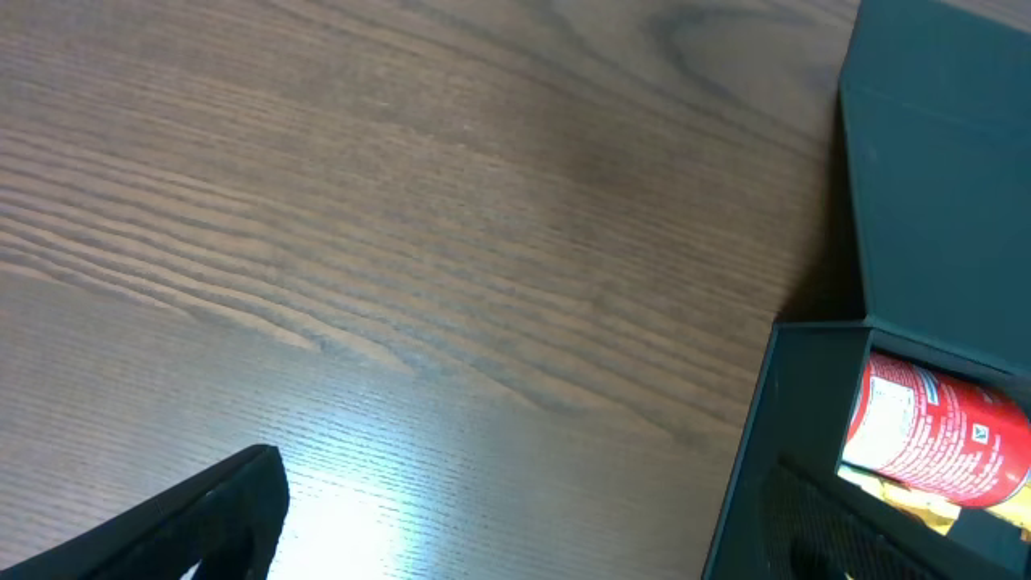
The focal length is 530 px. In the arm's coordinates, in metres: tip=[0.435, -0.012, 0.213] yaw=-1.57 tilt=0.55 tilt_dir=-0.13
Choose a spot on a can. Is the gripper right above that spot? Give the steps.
Can: pixel (939, 434)
Going straight down, the gripper lands at: (487, 378)
Gap right in the picture ≈ 0.222 m
Gap up in the picture ≈ -0.021 m
Picture right, in the arm's axes = (cos(yaw), sin(yaw)) = (cos(-1.57), sin(-1.57)) = (0.001, -1.000)
Picture up, in the arm's axes = (-sin(yaw), cos(yaw)) = (1.000, 0.001)
Move = gap right * picture right + gap up * picture up = 0.222 * (0.001, -1.000) + (-0.021) * (1.000, 0.001) = (-0.021, -0.222) m
Goal = tip + move = (0.435, -0.012) + (-0.021, -0.222) = (0.414, -0.234) m
Distance to move = sqrt((-0.021)^2 + (-0.222)^2) = 0.223 m
Lined up (within 0.02 m)? 0.223 >= 0.02, so no
